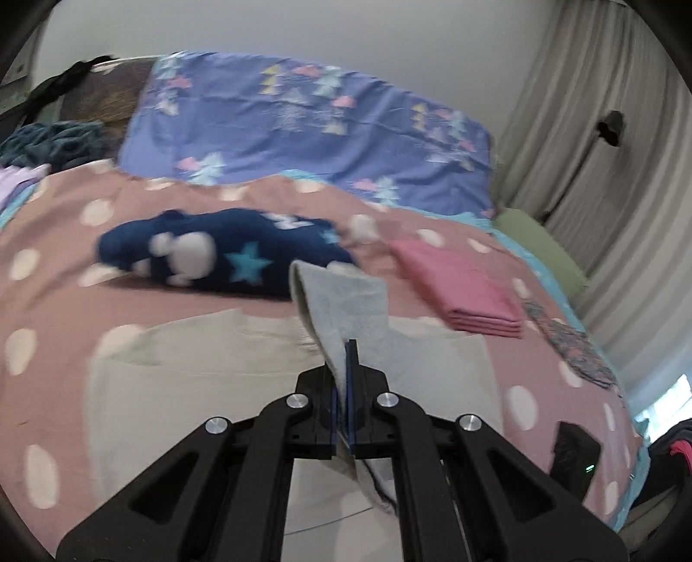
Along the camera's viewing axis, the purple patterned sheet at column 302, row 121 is 77 cm out.
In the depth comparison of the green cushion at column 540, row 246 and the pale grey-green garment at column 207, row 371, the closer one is the pale grey-green garment.
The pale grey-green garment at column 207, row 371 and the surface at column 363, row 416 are 21 cm apart.
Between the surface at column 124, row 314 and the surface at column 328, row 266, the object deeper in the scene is the surface at column 328, row 266.
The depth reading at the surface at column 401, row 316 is 37 cm.
